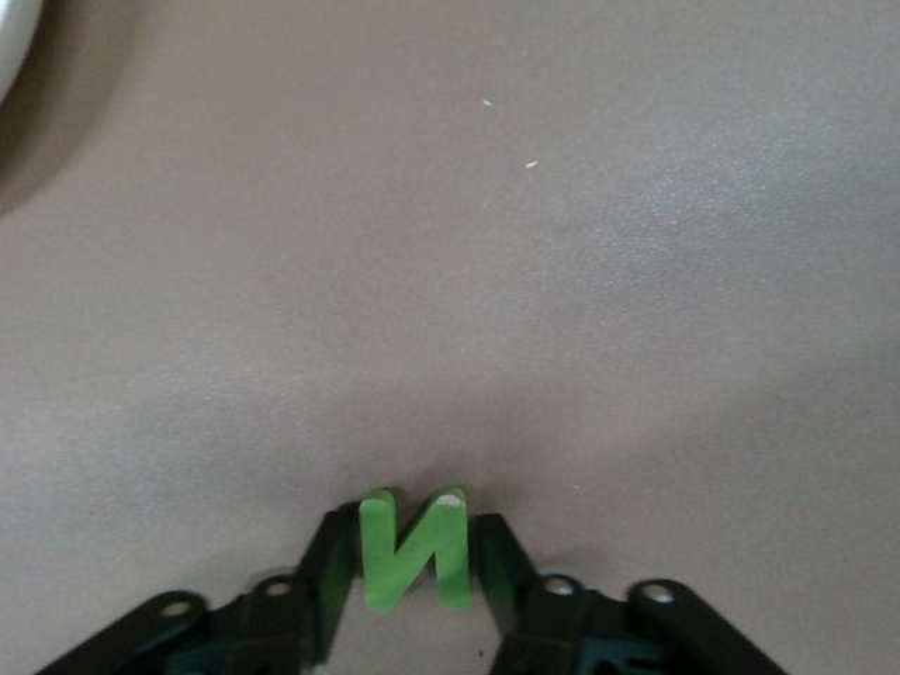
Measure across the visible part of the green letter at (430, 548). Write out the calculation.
Real span ≈ 2.9 cm
Edge pixels: (361, 552), (468, 547)
Span in pixels = sqrt((468 - 361)^2 + (552 - 547)^2) = 107 px
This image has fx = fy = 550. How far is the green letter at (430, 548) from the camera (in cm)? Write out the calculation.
Depth = focal length * real span / span in pixels = 550 * 2.9 / 107 = 14.9 cm
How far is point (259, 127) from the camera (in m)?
0.160
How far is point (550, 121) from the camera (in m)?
0.153
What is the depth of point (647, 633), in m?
0.099
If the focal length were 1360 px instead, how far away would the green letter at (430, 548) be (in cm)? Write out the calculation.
Depth = focal length * real span / span in pixels = 1360 * 2.9 / 107 = 36.9 cm
